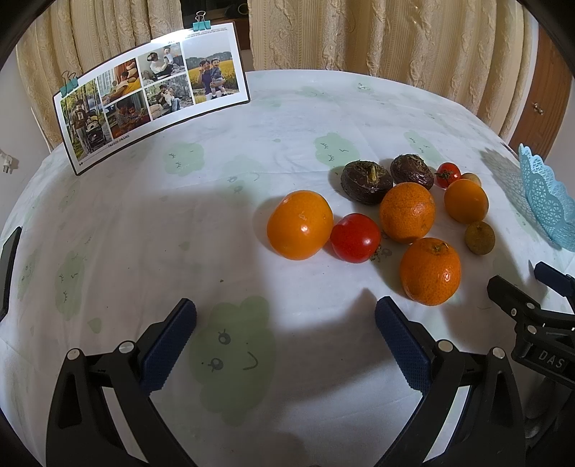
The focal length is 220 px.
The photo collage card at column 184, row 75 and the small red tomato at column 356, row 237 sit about 30.1 centimeters from each other.
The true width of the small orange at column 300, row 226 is 3.1 centimeters.
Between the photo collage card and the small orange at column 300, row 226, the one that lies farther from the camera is the photo collage card.
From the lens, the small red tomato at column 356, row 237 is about 11.3 centimeters away.
